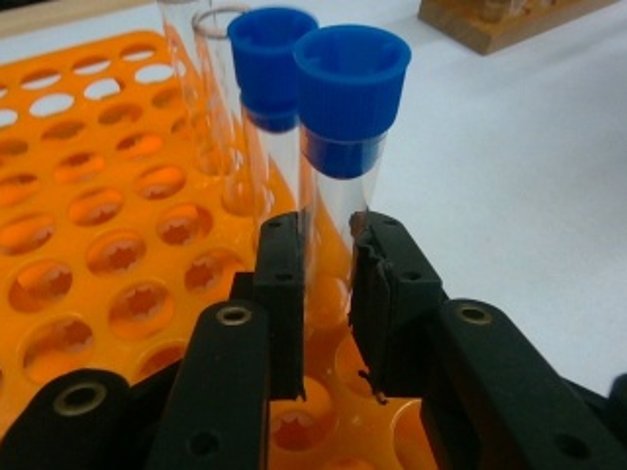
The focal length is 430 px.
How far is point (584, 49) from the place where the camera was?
31.5cm

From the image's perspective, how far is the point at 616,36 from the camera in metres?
0.331

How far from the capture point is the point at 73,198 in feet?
0.450

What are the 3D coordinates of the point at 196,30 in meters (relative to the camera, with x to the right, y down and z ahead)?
(-0.027, -0.047, 0.096)

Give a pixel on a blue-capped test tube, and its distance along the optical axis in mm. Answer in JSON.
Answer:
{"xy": [341, 185], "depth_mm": 68}

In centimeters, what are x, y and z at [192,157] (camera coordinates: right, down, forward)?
(-4.4, -2.8, 15.3)

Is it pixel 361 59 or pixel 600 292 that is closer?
pixel 361 59

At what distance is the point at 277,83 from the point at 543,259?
0.167 metres

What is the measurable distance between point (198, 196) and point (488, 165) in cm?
16.1

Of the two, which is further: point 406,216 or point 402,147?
point 402,147

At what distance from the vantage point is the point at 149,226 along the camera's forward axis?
132mm

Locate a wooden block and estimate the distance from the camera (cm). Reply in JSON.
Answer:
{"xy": [504, 24], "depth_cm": 30.1}

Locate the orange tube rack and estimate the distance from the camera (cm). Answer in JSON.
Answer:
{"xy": [20, 243], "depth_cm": 12.8}

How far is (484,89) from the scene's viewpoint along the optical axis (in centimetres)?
27.7

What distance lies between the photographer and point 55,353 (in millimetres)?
108

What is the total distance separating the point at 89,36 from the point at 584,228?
33.5 cm

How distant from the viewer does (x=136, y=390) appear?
0.065m

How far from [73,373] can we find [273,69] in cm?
5.7

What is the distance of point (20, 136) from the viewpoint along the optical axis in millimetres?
156

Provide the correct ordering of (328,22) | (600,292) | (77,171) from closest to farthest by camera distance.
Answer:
1. (77,171)
2. (600,292)
3. (328,22)
